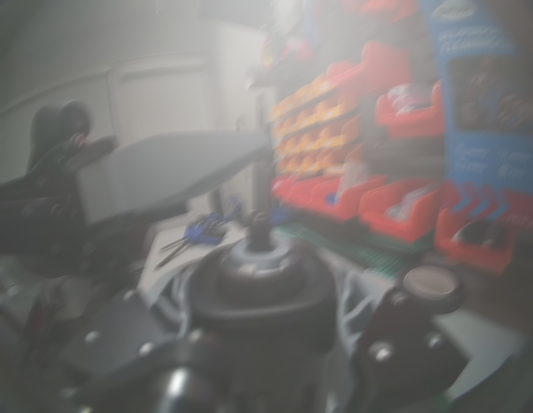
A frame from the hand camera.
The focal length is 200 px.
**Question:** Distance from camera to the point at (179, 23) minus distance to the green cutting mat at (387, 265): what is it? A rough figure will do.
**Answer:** 1.58 metres

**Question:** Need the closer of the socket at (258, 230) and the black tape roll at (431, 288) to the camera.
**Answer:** the socket

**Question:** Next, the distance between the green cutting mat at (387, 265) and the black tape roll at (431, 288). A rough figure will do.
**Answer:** 0.12 metres

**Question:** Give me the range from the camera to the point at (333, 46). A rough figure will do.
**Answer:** 0.54 metres

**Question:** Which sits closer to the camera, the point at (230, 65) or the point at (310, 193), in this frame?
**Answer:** the point at (310, 193)

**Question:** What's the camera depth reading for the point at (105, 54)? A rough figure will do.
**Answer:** 1.75 metres

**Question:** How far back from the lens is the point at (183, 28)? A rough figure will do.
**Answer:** 2.00 metres

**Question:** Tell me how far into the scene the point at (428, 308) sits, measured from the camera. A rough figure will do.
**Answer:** 0.24 metres

